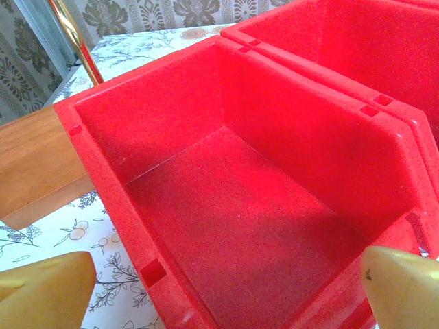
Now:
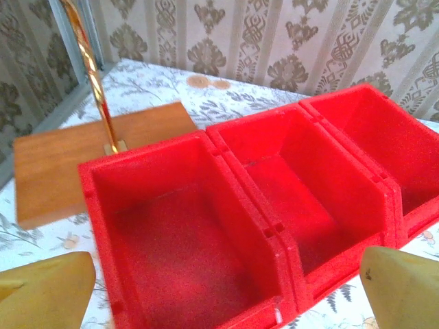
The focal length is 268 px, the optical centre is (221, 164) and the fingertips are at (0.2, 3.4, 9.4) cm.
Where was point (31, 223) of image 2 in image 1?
[22, 219]
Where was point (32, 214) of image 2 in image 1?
[20, 204]
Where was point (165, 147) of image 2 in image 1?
[170, 63]
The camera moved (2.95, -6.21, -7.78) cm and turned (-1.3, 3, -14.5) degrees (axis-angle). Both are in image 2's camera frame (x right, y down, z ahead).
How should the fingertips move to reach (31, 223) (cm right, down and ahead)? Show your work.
Match in image 1: (22, 219)
Lens distortion: small
Without the rotation = (22, 219) rotated by (1.3, -3, 14.5) degrees = (-7, 160)
Parallax in y = 160 − 223 = -63 px
Pixels from centre = 160 − 164 = -4 px
Depth = (focal length × move down − pixels from centre × move ahead) ÷ parallax = (268 × (-6.21) − (-4) × (-7.78)) ÷ (-63) = (-1664.28 − 31.12) ÷ (-63) = -1695.4 ÷ (-63) = 26.9 cm
Right of the camera ≈ -19.4 cm
Down from the camera ≈ 6.0 cm
From the fingertips = (right, down, depth) − fingertips = (-19.4, 6.0, 26.9) − (0.2, 3.4, 9.4) = (-19.6, 2.6, 17.5) cm
Between the fingers? no
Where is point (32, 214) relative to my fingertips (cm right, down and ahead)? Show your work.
Match in image 1: (20, 204)
Lens distortion: small
Without the rotation = (20, 204) rotated by (1.3, -3, 14.5) degrees = (-6, 144)
Parallax in y = 144 − 214 = -70 px
Pixels from centre = 144 − 164 = -20 px
Depth = (focal length × move down − pixels from centre × move ahead) ÷ parallax = (268 × (-6.21) − (-20) × (-7.78)) ÷ (-70) = (-1664.28 − 155.6) ÷ (-70) = -1819.88 ÷ (-70) = 26.0 cm
Right of the camera ≈ -18.6 cm
Down from the camera ≈ 4.8 cm
From the fingertips = (right, down, depth) − fingertips = (-18.6, 4.8, 26.0) − (0.2, 3.4, 9.4) = (-18.8, 1.4, 16.6) cm
Between the fingers? no
